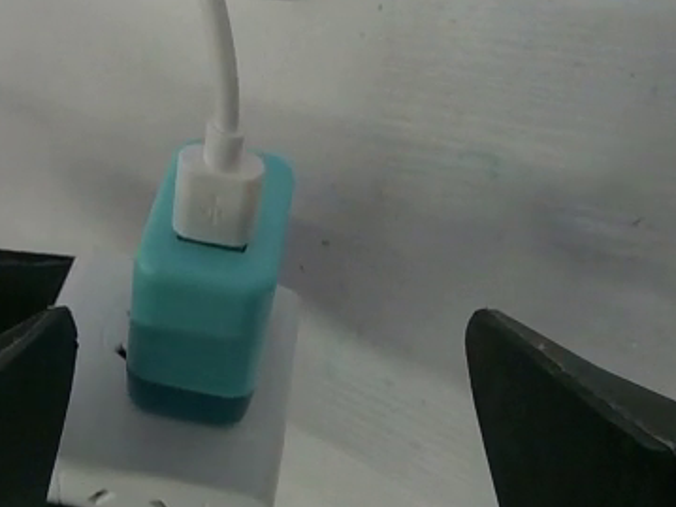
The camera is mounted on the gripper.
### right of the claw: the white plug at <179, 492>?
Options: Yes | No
No

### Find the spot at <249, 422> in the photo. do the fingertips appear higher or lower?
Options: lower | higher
higher

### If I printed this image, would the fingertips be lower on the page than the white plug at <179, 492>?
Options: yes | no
no

